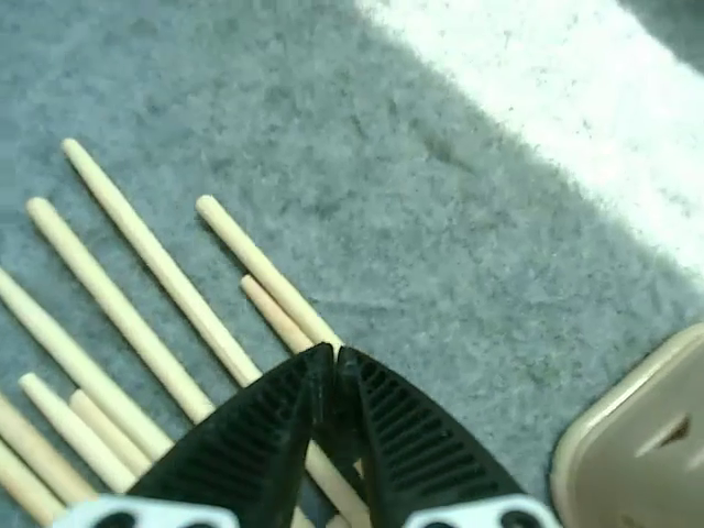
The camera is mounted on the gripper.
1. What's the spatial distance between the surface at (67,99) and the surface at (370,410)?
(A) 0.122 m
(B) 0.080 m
A
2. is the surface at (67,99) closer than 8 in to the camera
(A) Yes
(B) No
A
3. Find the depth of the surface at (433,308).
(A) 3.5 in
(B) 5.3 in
B
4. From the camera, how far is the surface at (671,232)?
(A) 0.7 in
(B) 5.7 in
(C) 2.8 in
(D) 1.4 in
B
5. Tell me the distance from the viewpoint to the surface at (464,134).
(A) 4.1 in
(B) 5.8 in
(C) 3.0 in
B
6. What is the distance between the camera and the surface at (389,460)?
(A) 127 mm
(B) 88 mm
B
